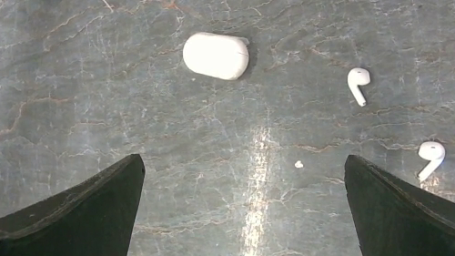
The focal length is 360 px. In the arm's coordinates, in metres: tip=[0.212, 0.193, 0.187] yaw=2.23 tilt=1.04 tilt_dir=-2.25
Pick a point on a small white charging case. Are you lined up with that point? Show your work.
Small white charging case: at (216, 56)
Going straight down, the gripper lands at: (319, 161)
Gap right in the picture ~ -0.086 m
Gap up in the picture ~ 0.097 m
Picture right, in the arm's axes = (cos(yaw), sin(yaw)) = (cos(2.23), sin(2.23)) = (-0.612, 0.790)
Picture up, in the arm's axes = (-sin(yaw), cos(yaw)) = (-0.790, -0.612)
Move = gap right * picture right + gap up * picture up = -0.086 * (-0.612, 0.790) + 0.097 * (-0.790, -0.612) = (-0.024, -0.127) m
Target = tip + move = (0.212, 0.193) + (-0.024, -0.127) = (0.188, 0.066) m
Length of the move = sqrt((-0.024)**2 + (-0.127)**2) = 0.129 m
Lined up (within 0.02 m)? 0.129 >= 0.02, so no
